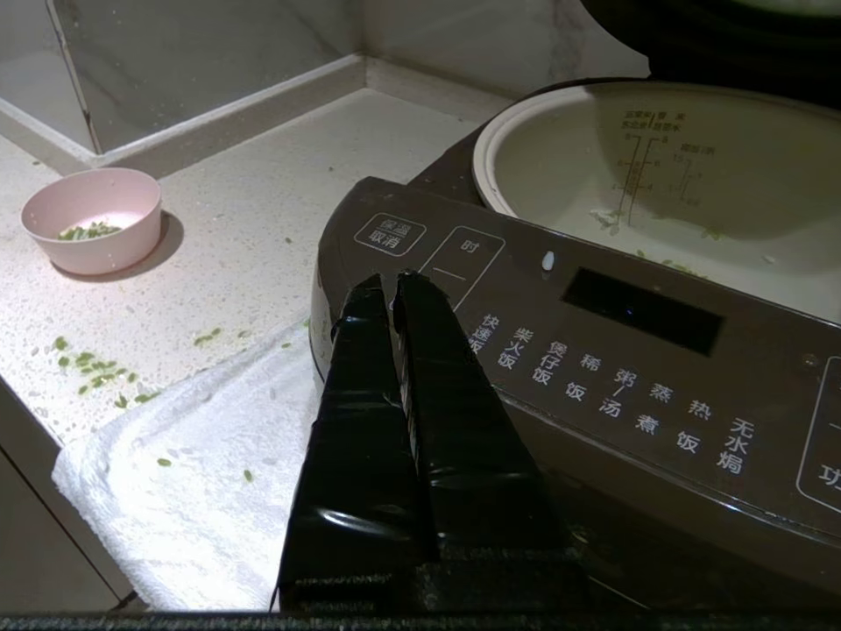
Can you tell me if the bowl seen at column 111, row 195 is narrow enough for a gripper that opens to 220 millimetres?
yes

In the camera image, is the bowl seen at column 111, row 195 up or down from the white cloth seen at column 186, row 522?
up

Seen from the camera, does the white cloth seen at column 186, row 522 have to move closer or farther to get over to the bowl seen at column 111, row 195?
farther

Keeping the camera still, which direction would the white cloth seen at column 186, row 522 have to move to be centred left-to-right in the image? Answer left or right.
right

